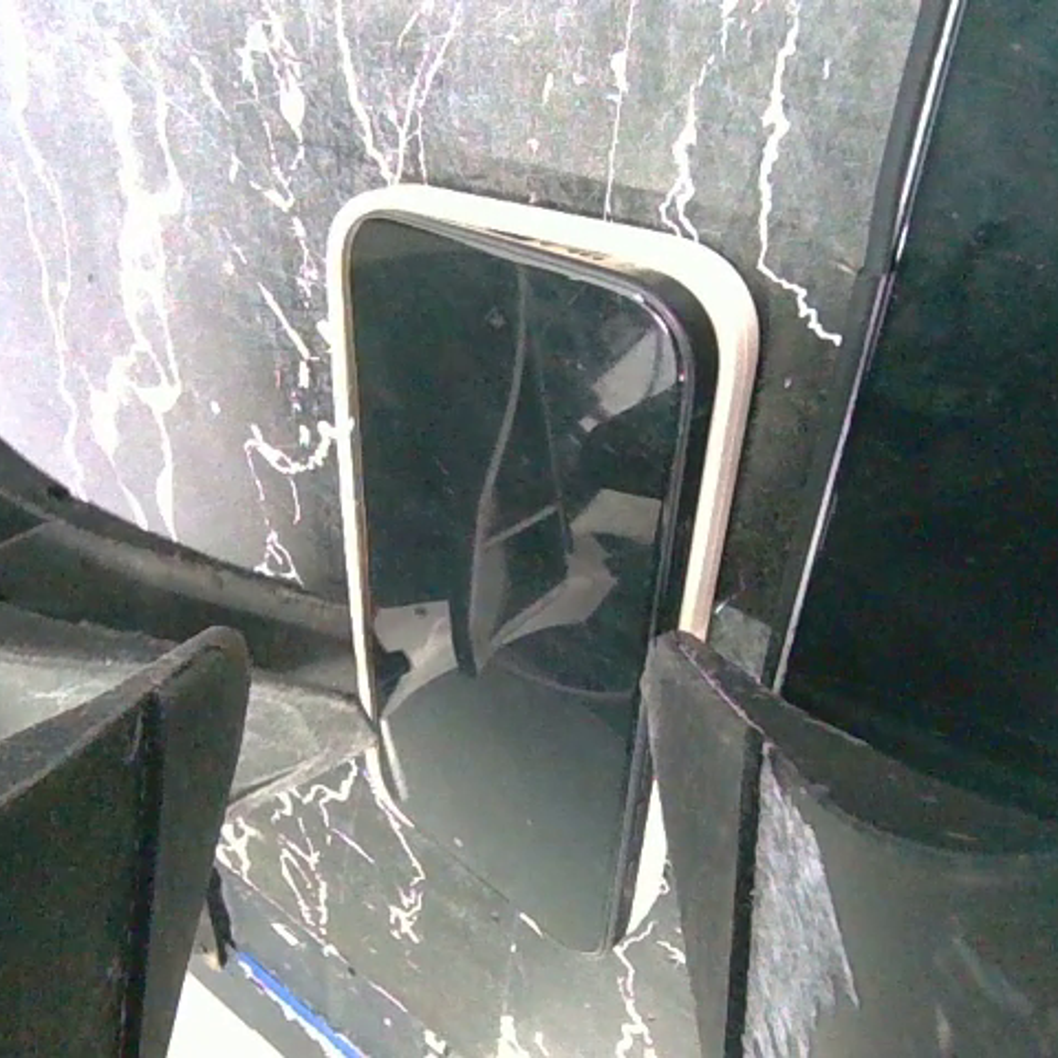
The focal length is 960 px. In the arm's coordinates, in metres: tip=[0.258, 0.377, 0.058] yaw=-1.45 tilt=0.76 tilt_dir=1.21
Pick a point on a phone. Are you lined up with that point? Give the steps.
Phone: at (547, 331)
Going straight down, the gripper lands at: (549, 575)
Gap right in the image ≈ -0.001 m
Gap up in the image ≈ 0.044 m
Image right, in the arm's axes = (cos(yaw), sin(yaw)) = (cos(-1.45), sin(-1.45)) = (0.121, -0.993)
Image up, in the arm's axes = (-sin(yaw), cos(yaw)) = (0.993, 0.121)
Move = gap right × image right + gap up × image up = -0.001 × (0.121, -0.993) + 0.044 × (0.993, 0.121) = (0.044, 0.006) m
Goal = tip + move = (0.258, 0.377) + (0.044, 0.006) = (0.302, 0.383) m
Distance to move = √(0.044² + 0.006²) = 0.044 m
Lined up (within 0.02 m)? 0.044 ≥ 0.02, so no
